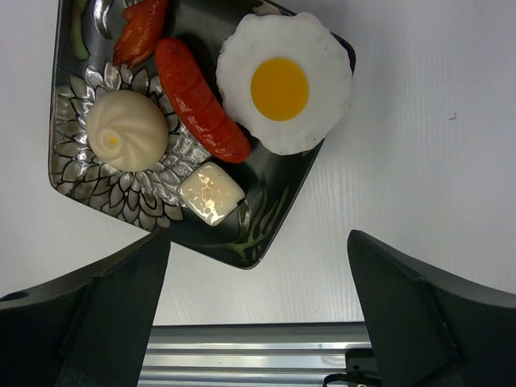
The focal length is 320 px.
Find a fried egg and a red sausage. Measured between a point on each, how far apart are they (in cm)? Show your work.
Fried egg: at (284, 72), depth ≈ 19.6 cm
Red sausage: at (197, 108), depth ≈ 20.6 cm
Offset in the image plane ≈ 5.9 cm
Depth offset = 20.6 − 19.6 = 1.0 cm
Total distance = √(offset in the image plane² + depth offset²) = √(5.9² + 1.0²) = 6.0 cm
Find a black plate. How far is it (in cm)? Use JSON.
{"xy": [140, 199], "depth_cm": 27.0}
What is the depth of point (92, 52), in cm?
21.9
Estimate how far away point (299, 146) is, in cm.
21.7
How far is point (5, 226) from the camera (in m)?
0.324
